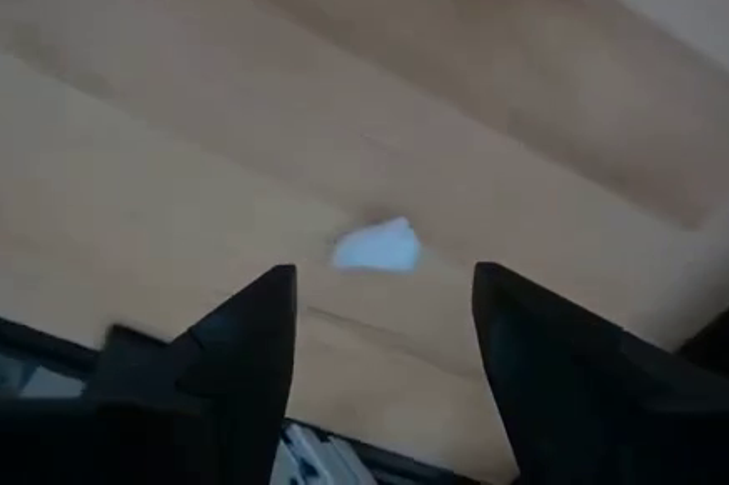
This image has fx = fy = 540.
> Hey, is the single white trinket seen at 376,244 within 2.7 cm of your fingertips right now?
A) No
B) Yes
A
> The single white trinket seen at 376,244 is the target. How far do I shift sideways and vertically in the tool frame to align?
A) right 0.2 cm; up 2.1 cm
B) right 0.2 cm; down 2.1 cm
B
